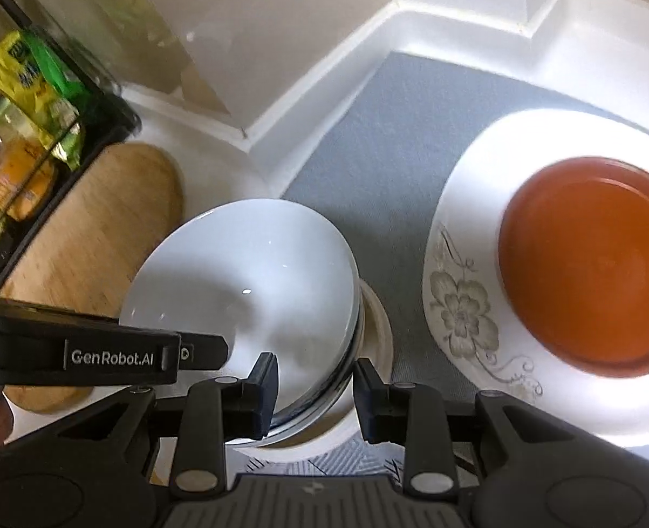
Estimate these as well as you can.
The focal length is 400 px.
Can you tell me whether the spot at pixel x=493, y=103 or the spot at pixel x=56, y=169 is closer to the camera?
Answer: spot at pixel x=493, y=103
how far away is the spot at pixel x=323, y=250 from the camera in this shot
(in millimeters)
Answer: 172
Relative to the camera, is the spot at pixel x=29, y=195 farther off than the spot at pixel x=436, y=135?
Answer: yes
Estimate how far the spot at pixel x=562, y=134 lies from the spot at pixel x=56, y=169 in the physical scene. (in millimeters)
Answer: 584
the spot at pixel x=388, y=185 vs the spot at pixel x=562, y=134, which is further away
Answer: spot at pixel x=388, y=185
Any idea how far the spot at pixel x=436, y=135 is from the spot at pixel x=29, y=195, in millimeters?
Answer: 507
